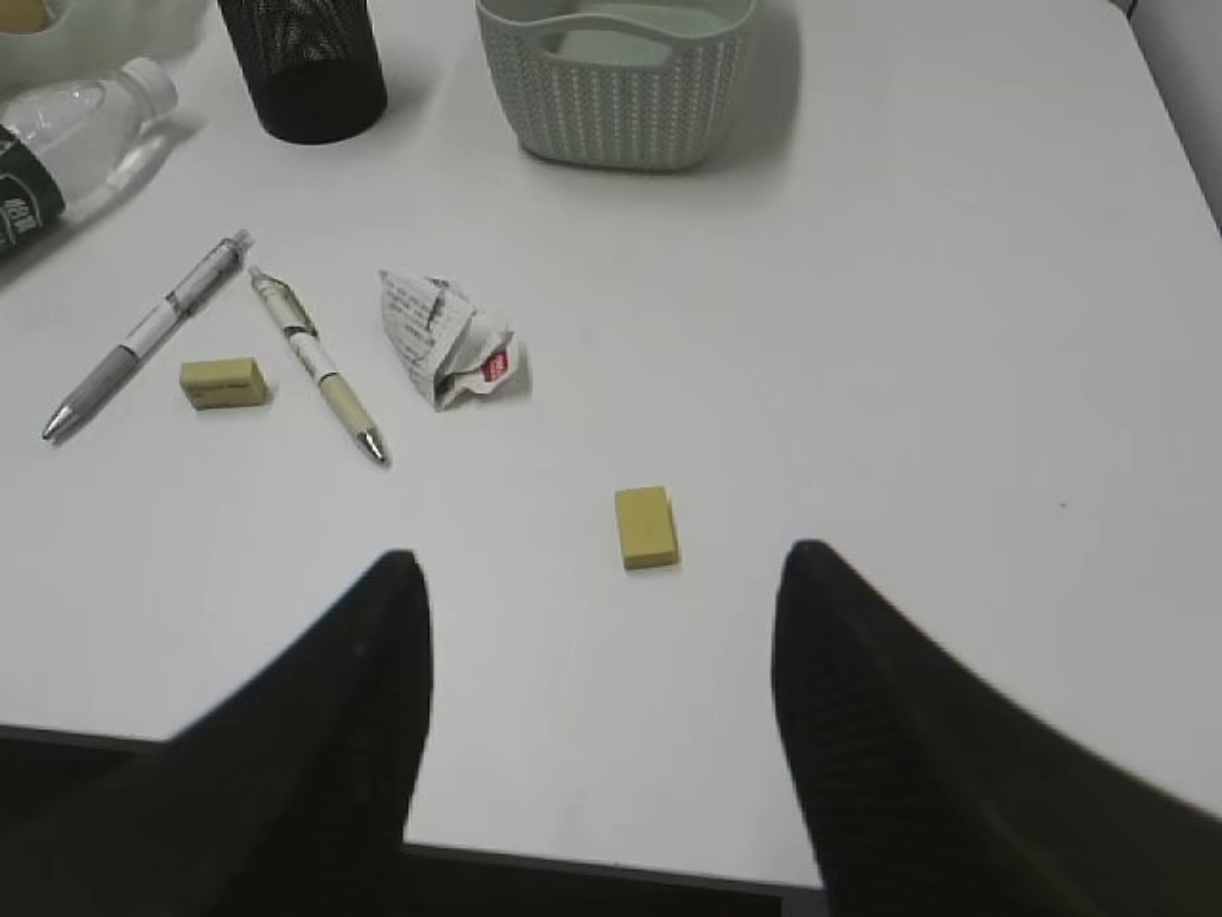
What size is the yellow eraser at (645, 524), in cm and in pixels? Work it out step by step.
Actual size ≈ 3.2 cm
Opposite edges: (641, 490), (651, 565)
Apparent size = √((651 - 641)² + (565 - 490)²) = 76 px
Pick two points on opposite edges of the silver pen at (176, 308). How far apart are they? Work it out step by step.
Actual size ≈ 14.4 cm
Opposite edges: (46, 439), (249, 236)
Apparent size = √((249 - 46)² + (439 - 236)²) = 287 px
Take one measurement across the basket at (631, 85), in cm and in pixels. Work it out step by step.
Actual size ≈ 13.2 cm
Opposite edges: (495, 85), (743, 85)
Apparent size = 743 - 495 = 248 px
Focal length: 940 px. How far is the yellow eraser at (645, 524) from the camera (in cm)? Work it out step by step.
Depth = focal length · actual size / apparent size = 940 · 3.2 / 76 = 39.6 cm
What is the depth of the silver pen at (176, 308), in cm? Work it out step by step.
Depth = focal length · actual size / apparent size = 940 · 14.4 / 287 = 47.2 cm
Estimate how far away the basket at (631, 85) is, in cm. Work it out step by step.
Depth = focal length · actual size / apparent size = 940 · 13.2 / 248 = 50.0 cm
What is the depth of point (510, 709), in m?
0.343
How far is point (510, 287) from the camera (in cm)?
47.8
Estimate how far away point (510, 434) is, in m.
0.419
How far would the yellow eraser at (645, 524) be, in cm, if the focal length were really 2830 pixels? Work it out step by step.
Depth = focal length · actual size / apparent size = 2830 · 3.2 / 76 = 119.2 cm
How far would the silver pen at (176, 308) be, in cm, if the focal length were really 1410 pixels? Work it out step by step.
Depth = focal length · actual size / apparent size = 1410 · 14.4 / 287 = 70.7 cm
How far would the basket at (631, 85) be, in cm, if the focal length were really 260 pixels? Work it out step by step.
Depth = focal length · actual size / apparent size = 260 · 13.2 / 248 = 13.8 cm
